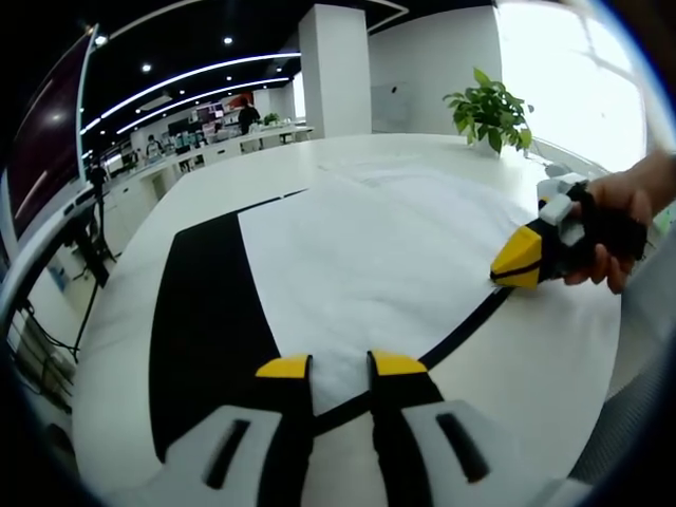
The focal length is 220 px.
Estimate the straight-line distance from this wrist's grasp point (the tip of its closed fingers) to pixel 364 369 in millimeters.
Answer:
13

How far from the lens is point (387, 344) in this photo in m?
0.13

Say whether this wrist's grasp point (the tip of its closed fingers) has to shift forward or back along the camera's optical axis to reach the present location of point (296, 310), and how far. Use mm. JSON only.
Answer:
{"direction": "forward", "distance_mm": 39}

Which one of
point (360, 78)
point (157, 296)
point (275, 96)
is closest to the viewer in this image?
point (157, 296)

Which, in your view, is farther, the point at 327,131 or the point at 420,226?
the point at 327,131

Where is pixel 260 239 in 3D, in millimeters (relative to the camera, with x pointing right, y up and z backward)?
(-90, 16, -239)

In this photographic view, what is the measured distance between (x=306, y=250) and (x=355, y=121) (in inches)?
117.44

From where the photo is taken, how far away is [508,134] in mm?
637

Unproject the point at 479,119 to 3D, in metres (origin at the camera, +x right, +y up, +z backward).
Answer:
(0.538, 0.520, -0.624)

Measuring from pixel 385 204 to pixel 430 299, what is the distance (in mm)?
155

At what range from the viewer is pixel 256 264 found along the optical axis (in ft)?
0.66

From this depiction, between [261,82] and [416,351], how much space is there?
23.582ft

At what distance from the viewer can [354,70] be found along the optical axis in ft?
7.07

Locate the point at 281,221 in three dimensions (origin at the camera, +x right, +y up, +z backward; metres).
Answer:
(-0.073, 0.040, -0.269)

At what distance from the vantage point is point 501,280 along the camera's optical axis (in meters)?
0.14

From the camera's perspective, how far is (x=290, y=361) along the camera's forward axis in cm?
10.0

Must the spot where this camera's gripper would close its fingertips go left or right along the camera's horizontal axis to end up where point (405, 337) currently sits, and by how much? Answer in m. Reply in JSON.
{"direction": "right", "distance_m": 0.037}

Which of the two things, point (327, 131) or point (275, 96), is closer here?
point (327, 131)

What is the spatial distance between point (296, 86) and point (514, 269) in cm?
699.2

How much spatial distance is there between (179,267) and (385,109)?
3692 mm

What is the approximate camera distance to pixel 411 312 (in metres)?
0.14

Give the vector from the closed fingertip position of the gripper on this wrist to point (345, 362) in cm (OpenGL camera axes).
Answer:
(0.0, -0.5, -0.4)

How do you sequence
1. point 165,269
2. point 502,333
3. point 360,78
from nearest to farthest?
point 502,333 → point 165,269 → point 360,78

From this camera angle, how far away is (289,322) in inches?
5.75

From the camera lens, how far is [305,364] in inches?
3.88

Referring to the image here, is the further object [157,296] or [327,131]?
[327,131]

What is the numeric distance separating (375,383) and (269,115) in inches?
222.48
